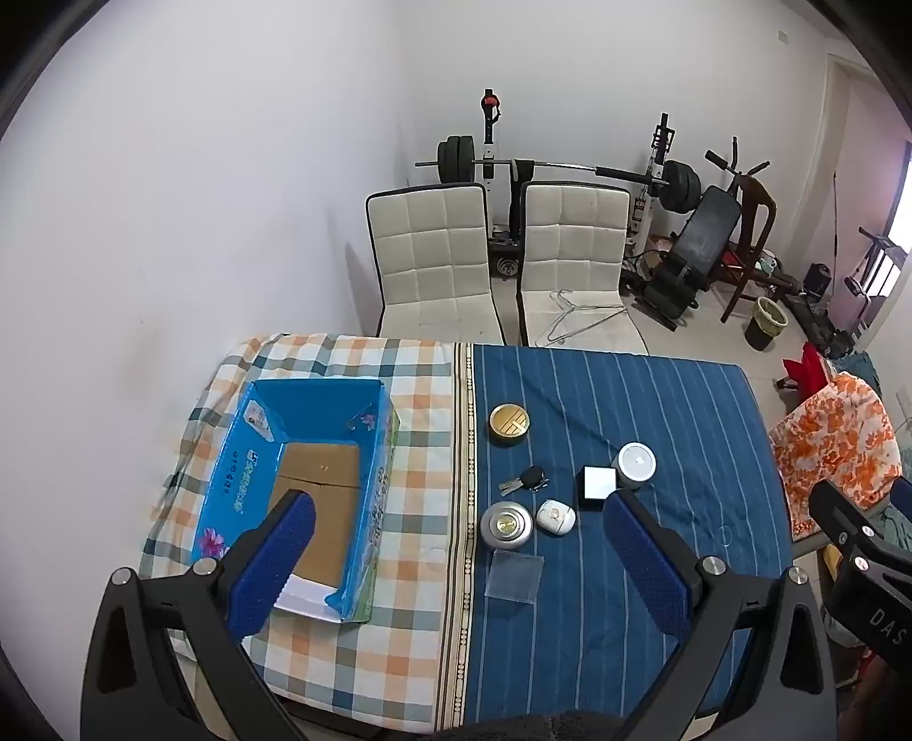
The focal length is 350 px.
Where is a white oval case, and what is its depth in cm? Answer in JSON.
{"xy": [556, 516], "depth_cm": 46.0}
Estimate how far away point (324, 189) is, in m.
0.93
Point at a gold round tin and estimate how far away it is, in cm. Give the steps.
Location: (509, 423)
Endpoints: (488, 418), (528, 427)
Span in the image = √((528 - 488)² + (427 - 418)²) = 41 px
Actual span ≈ 6.6 cm
Depth = focal length × actual span / span in the image = 350 × 6.6 / 41 = 56.3 cm
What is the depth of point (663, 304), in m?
1.65
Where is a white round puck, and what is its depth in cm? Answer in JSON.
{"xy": [637, 465], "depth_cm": 48.1}
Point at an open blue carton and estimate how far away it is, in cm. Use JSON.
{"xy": [328, 513], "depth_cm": 48.8}
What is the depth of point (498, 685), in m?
0.33
